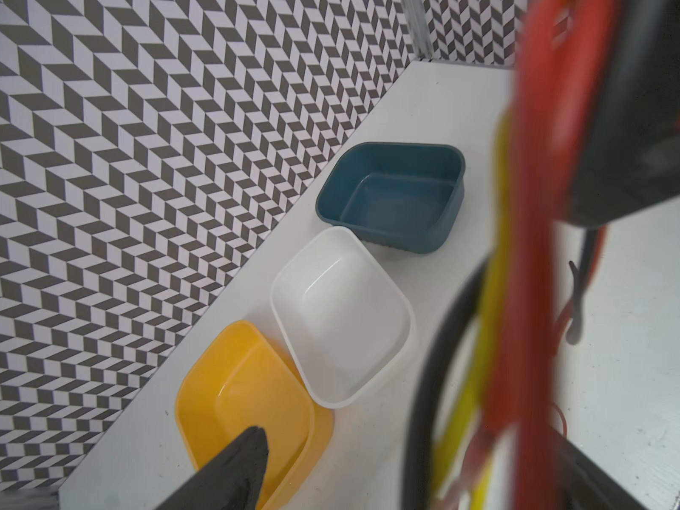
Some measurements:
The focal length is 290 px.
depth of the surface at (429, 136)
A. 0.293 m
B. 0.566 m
B
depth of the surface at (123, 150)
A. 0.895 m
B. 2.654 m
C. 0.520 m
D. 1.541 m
C
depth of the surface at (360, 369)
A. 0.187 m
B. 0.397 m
B
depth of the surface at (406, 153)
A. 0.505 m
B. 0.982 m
A
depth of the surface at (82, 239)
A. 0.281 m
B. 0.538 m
B
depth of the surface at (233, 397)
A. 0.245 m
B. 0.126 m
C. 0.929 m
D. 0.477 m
D
